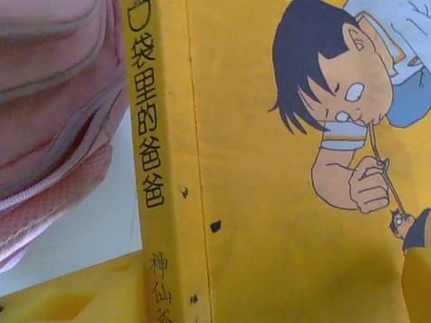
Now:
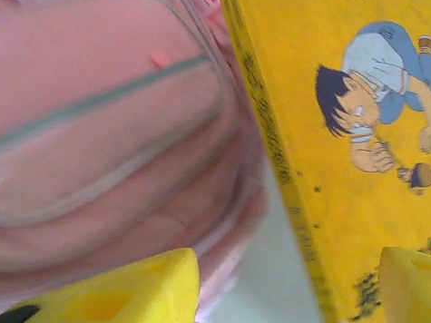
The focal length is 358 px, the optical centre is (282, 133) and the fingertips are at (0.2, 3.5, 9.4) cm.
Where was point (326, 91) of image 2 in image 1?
[299, 41]
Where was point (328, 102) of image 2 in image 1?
[296, 64]
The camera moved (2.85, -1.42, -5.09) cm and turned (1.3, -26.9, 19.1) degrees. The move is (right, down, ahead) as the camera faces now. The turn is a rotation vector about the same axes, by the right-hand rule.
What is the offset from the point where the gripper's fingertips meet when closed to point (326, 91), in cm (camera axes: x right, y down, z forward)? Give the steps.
Same point in image 1: (299, 41)
Lens distortion: small
With the camera's turn undone = (299, 41) rotated by (-1.3, 26.9, -19.1) degrees = (445, 8)
Shift in x = 445 - 326 = 119 px
Pixels from centre = 445 - 282 = 163 px
Depth = (focal length × move right - pixels from centre × move ahead) / shift = (358 × 2.85 - 163 × (-5.09)) / 119 = (1020.3 - (-829.67)) / 119 = 1849.97 / 119 = 15.5 cm
Right of the camera = (x - centre x) × depth / focal length = (326 - 282) × 15.5 / 358 = 1.9 cm
Down from the camera = (y - centre y) × depth / focal length = (91 - 133) × 15.5 / 358 = -1.8 cm
From the fingertips = (right, down, depth) - fingertips = (1.9, -1.8, 15.5) - (0.2, 3.5, 9.4) = (1.7, -5.3, 6.1) cm
Between the fingers? no
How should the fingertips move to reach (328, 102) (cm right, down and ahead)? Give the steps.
Same point in image 1: (296, 64)
Lens distortion: small
With the camera's turn undone = (296, 64) rotated by (-1.3, 26.9, -19.1) degrees = (450, 33)
Shift in x = 450 - 328 = 122 px
Pixels from centre = 450 - 282 = 168 px
Depth = (focal length × move right - pixels from centre × move ahead) / shift = (358 × 2.85 - 168 × (-5.09)) / 122 = (1020.3 - (-855.12)) / 122 = 1875.42 / 122 = 15.4 cm
Right of the camera = (x - centre x) × depth / focal length = (328 - 282) × 15.4 / 358 = 2.0 cm
Down from the camera = (y - centre y) × depth / focal length = (102 - 133) × 15.4 / 358 = -1.3 cm
From the fingertips = (right, down, depth) - fingertips = (2.0, -1.3, 15.4) - (0.2, 3.5, 9.4) = (1.8, -4.8, 6.0) cm
Between the fingers? no
